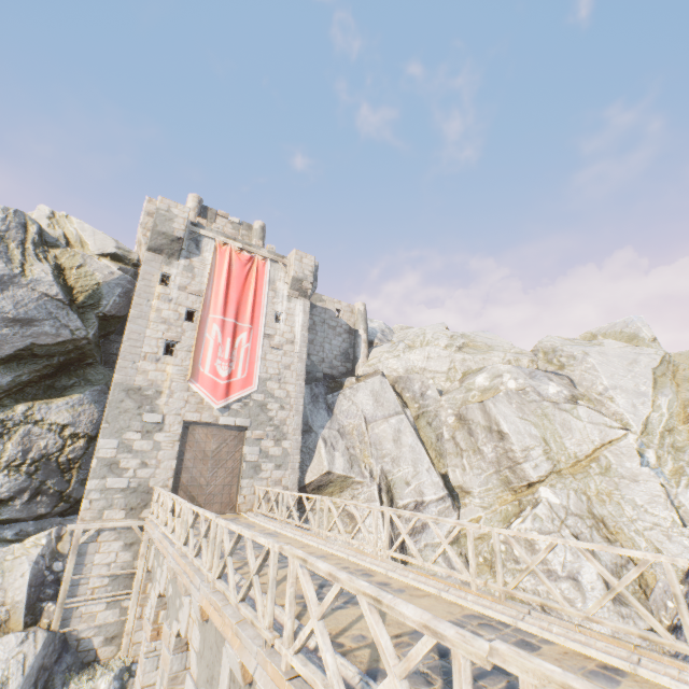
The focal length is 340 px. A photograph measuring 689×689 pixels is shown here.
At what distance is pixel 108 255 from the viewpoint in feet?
61.6

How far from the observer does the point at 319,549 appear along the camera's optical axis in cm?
975

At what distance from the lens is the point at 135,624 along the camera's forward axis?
12.6 meters

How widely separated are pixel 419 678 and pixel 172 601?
8050 millimetres

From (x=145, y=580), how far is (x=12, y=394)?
8.96 m

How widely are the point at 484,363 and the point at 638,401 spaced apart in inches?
345

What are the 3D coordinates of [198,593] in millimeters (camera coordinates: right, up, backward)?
(-2828, -4832, -6680)

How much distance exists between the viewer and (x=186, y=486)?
15.2m

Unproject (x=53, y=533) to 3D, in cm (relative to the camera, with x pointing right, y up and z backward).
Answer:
(-1135, -737, -1343)

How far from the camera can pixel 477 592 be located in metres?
6.53

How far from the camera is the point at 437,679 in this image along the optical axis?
3.94 metres

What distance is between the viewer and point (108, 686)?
10.8 m

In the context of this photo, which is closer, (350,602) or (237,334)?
(350,602)

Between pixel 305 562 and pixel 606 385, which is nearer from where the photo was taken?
pixel 305 562

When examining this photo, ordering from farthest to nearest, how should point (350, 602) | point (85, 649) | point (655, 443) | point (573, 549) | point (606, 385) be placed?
point (606, 385) > point (655, 443) > point (573, 549) > point (85, 649) > point (350, 602)

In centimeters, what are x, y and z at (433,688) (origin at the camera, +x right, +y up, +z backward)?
(98, -378, -379)

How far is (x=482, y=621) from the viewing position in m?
5.46

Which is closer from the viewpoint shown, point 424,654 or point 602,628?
point 424,654

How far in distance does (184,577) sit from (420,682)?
5.97 metres

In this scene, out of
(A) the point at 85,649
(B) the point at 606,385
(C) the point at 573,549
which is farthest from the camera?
(B) the point at 606,385

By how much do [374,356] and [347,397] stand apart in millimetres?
4624

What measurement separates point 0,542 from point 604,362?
30.4m

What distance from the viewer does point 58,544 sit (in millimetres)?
13484
